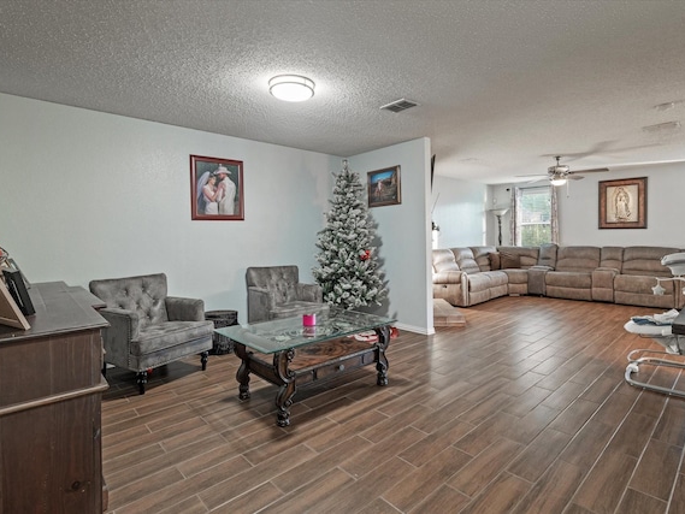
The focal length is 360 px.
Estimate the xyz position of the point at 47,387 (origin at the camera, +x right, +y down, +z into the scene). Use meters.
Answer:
(-0.86, 0.38, 1.09)

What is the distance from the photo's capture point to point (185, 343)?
11.0 ft

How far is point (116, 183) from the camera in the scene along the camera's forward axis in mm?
3852

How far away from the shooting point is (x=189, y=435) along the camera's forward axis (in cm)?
244

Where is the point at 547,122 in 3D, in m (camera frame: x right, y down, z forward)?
(2.39, -1.57, 4.17)

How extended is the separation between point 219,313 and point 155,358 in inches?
46.1

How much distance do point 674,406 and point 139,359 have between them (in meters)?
4.15

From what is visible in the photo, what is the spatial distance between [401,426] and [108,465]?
1761 mm

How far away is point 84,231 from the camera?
369 cm

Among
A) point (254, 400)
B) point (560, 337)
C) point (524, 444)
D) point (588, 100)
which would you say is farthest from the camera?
point (560, 337)

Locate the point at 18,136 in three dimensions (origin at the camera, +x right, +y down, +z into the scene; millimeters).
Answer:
(-2868, -1068, 3332)

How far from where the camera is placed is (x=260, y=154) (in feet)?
16.2

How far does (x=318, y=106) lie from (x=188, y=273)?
2.43 meters

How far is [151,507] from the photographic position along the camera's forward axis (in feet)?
5.83

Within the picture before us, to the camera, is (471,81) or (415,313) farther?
(415,313)

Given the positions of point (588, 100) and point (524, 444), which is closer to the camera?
point (524, 444)

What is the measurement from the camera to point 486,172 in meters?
7.62

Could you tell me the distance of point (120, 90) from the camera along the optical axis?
321 cm

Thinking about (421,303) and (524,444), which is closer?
(524,444)

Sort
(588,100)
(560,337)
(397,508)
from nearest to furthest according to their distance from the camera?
1. (397,508)
2. (588,100)
3. (560,337)

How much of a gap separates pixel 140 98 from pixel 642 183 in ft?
28.6

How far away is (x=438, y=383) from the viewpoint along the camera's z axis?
124 inches

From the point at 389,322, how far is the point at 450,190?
587 centimetres
